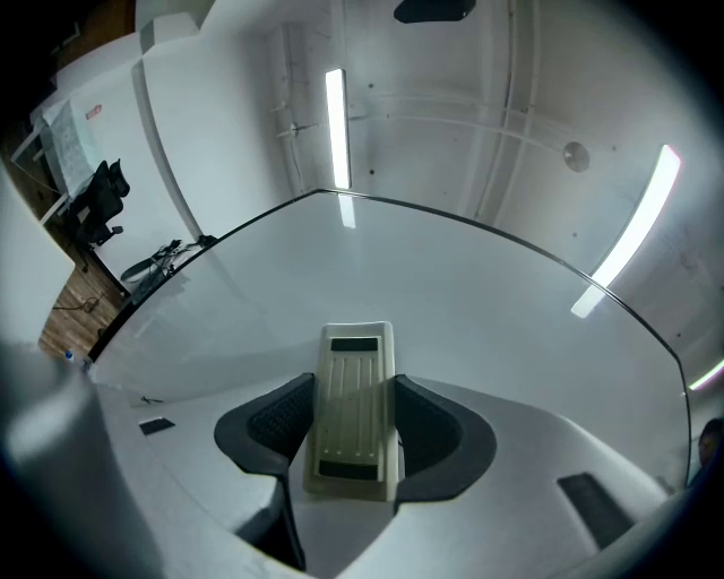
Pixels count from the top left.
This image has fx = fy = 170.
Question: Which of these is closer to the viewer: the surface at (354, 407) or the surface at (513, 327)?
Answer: the surface at (354, 407)

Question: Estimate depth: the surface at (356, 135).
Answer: around 167.6 cm

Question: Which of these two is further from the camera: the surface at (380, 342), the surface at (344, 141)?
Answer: the surface at (344, 141)

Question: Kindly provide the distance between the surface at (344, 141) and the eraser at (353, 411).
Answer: around 192.4 cm

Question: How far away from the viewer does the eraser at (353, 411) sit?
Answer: around 8.6 cm

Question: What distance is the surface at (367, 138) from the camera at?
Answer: around 166.1 cm

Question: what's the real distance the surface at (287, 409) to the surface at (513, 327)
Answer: around 19.9 cm

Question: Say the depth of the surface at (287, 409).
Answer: around 6.7 cm

